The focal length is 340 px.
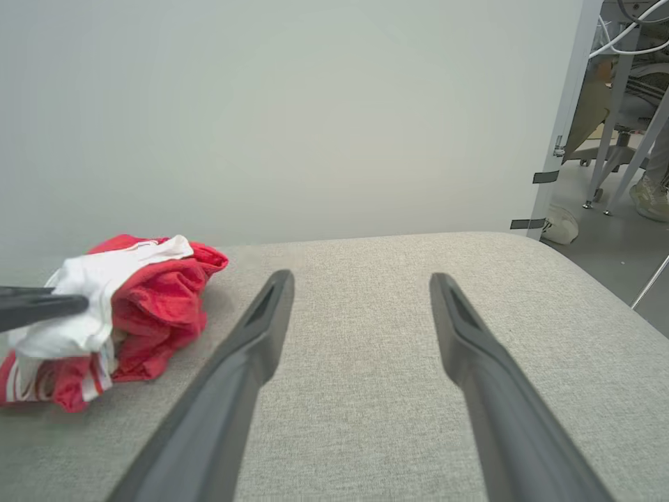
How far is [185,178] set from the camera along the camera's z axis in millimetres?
632

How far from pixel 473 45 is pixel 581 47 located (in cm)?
16.9

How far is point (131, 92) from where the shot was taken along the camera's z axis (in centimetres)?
55.8

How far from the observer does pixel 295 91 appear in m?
0.547

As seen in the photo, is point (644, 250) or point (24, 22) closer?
point (24, 22)

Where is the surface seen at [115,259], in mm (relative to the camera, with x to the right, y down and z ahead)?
(-148, 6, 233)

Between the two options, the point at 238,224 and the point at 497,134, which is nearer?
the point at 497,134

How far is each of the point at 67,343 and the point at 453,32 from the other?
585mm

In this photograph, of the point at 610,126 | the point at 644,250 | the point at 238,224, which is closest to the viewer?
the point at 238,224

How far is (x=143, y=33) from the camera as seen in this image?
0.514 metres

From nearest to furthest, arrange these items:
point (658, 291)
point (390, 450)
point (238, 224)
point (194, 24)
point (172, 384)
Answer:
1. point (390, 450)
2. point (172, 384)
3. point (194, 24)
4. point (238, 224)
5. point (658, 291)

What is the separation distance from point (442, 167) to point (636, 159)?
1.129 m

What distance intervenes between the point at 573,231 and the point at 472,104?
87.1 cm

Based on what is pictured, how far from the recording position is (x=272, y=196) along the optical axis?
643mm

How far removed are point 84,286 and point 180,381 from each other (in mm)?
95

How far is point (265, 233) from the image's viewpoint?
2.239ft

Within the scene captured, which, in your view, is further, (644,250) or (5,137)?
(644,250)

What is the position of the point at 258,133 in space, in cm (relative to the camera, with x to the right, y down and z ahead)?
(-12.9, -20.0, 58.3)

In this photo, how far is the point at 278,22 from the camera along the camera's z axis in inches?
19.69

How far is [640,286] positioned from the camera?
0.954 metres

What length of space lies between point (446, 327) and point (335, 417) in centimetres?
16.8

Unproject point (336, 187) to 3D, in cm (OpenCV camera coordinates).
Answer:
(0.5, -11.6, 62.7)

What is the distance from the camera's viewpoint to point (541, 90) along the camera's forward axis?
0.528 meters
